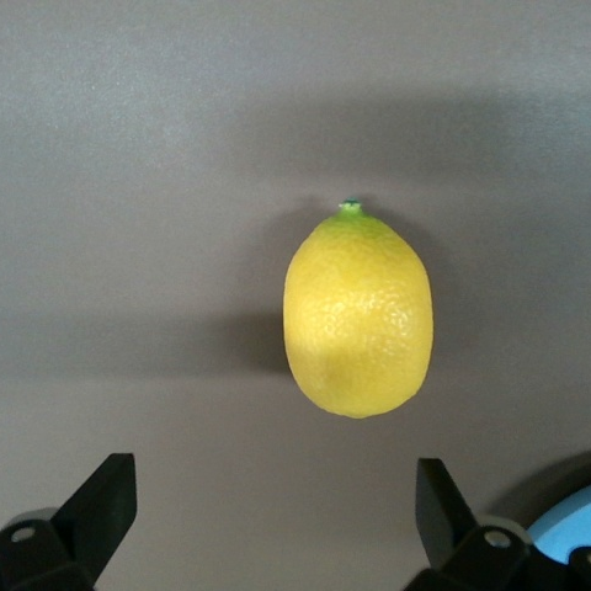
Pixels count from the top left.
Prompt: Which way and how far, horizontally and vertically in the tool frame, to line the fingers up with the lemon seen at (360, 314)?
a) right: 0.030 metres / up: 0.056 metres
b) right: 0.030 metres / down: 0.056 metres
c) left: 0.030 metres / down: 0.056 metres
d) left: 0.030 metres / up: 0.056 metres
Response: a

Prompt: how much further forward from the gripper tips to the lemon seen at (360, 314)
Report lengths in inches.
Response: 0.7 inches.

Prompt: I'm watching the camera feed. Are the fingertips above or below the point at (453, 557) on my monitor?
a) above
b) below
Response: a

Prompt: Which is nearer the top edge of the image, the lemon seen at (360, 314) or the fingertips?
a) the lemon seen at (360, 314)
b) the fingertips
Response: a

